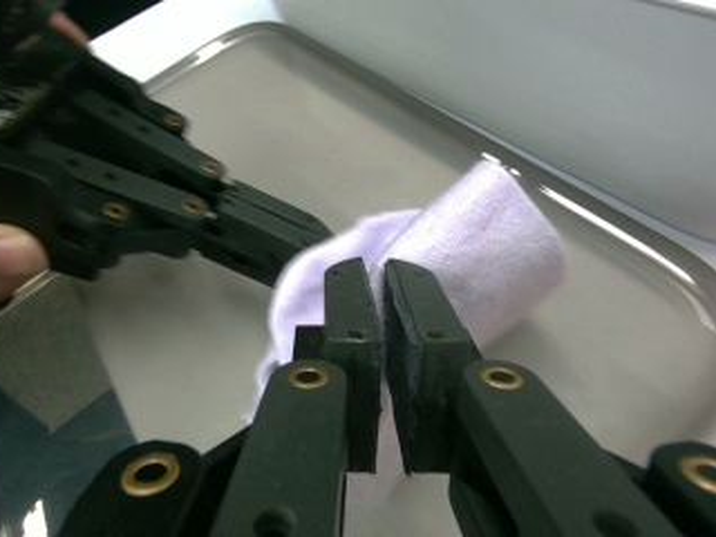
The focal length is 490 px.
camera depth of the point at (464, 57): 18.8 centimeters
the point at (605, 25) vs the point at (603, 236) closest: The point at (605, 25)
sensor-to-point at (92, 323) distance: 19.6 centimeters
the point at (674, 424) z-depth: 13.5 centimeters
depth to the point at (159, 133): 15.2 centimeters
